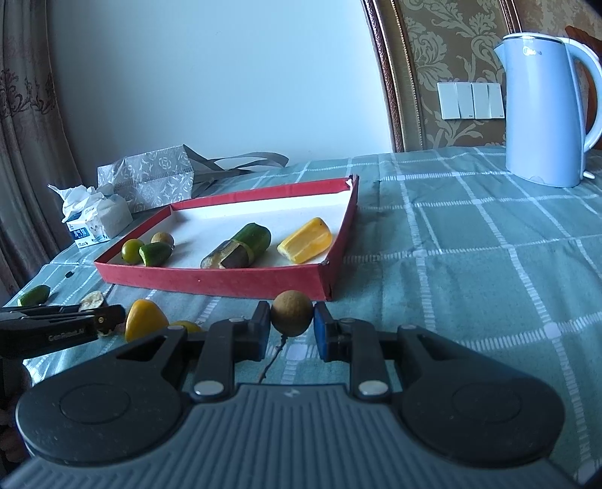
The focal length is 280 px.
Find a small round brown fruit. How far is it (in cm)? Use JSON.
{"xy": [292, 314], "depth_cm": 12.3}
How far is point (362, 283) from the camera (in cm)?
22.0
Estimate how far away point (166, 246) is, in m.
0.325
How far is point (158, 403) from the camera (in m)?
0.048
